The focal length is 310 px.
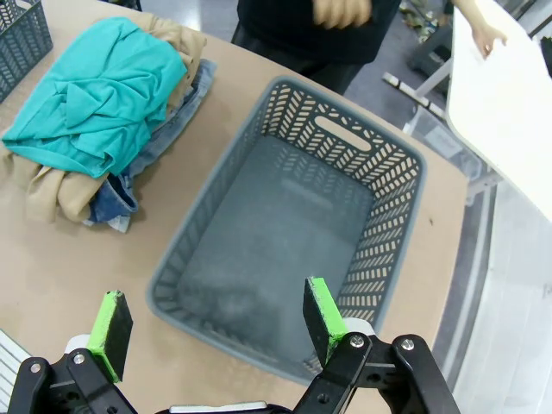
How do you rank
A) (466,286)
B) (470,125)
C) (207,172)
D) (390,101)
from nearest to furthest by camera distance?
(207,172), (470,125), (466,286), (390,101)

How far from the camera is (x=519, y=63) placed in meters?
0.842

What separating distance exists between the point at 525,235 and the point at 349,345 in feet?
5.859

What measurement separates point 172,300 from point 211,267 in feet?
0.215

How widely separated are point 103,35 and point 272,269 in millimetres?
366

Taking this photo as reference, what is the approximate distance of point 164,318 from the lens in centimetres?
25.0

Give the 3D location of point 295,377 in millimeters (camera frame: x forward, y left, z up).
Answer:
(263, -19, -152)

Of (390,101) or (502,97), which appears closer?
(502,97)

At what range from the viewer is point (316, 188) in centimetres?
45.5

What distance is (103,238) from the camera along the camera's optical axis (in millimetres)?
375

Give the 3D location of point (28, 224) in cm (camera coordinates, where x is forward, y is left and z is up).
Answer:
(35.1, 35.6, -1.6)

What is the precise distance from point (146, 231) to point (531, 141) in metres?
1.006

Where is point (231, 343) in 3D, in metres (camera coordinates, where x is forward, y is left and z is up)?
(0.286, 0.043, -0.127)

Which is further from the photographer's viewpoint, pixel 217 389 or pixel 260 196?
pixel 260 196

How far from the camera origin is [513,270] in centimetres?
128.0

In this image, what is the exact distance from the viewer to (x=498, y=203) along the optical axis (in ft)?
5.373

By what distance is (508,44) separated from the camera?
34.07 inches

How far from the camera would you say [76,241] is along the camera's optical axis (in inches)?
14.34

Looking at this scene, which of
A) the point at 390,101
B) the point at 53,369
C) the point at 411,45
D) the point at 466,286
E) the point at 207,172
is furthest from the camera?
the point at 411,45

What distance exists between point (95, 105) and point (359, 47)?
0.528 meters

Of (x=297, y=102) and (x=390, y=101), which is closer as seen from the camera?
(x=297, y=102)

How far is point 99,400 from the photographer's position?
0.201 ft

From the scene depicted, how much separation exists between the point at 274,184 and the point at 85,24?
1.659 ft
